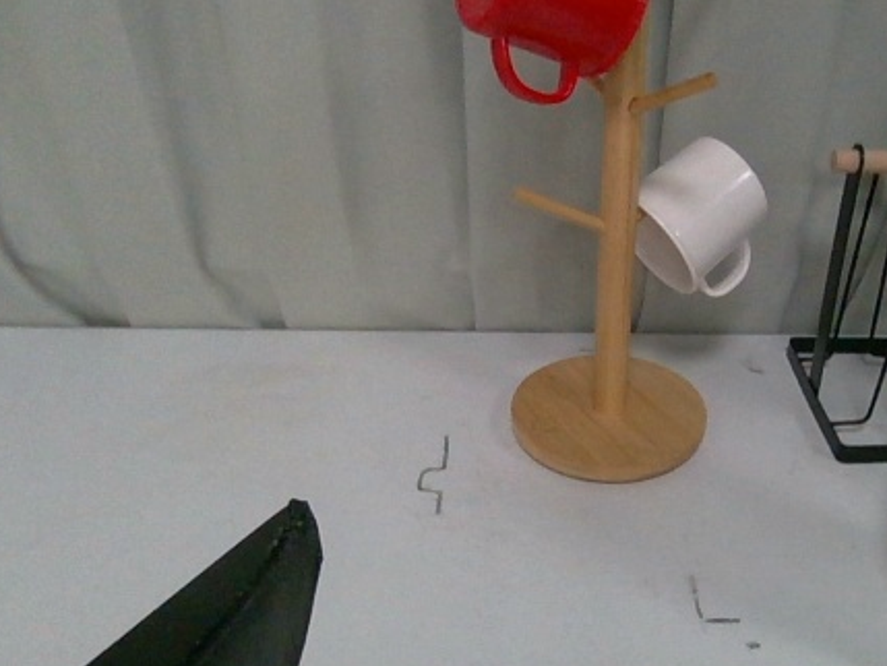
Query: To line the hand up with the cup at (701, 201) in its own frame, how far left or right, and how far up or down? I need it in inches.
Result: To center the cup at (701, 201) on the tool axis, the gripper moves 2.7 in to the right and 3.8 in down.
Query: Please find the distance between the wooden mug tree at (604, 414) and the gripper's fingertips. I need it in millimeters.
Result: 430 mm away.
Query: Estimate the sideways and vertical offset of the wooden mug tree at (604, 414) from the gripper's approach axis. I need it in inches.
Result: You'd move 0.6 in to the right and 9.4 in down.
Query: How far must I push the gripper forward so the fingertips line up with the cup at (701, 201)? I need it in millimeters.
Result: The cup at (701, 201): 368 mm.
